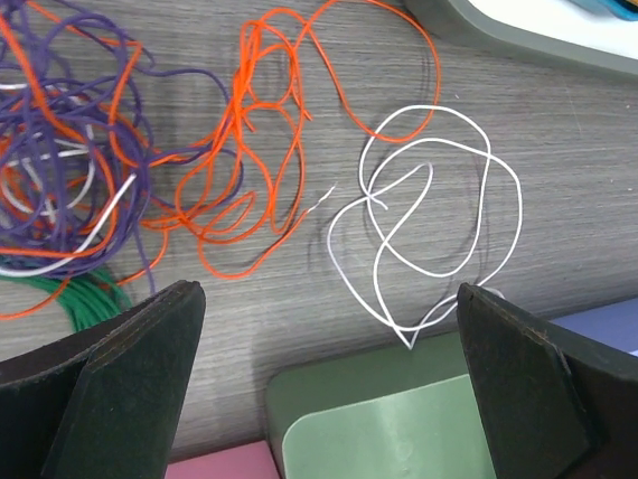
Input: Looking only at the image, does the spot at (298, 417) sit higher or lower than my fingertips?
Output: lower
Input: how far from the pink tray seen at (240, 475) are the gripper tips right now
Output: 14.9cm
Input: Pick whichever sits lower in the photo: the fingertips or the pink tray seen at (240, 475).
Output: the pink tray seen at (240, 475)
